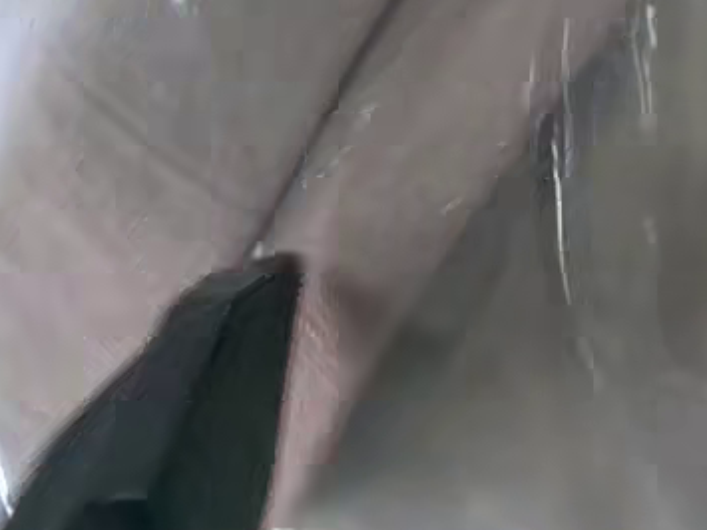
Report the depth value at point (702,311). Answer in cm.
10.6

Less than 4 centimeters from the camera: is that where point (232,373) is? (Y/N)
N

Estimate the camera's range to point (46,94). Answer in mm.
118

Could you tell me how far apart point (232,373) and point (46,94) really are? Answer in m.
0.061

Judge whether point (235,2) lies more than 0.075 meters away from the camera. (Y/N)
Y

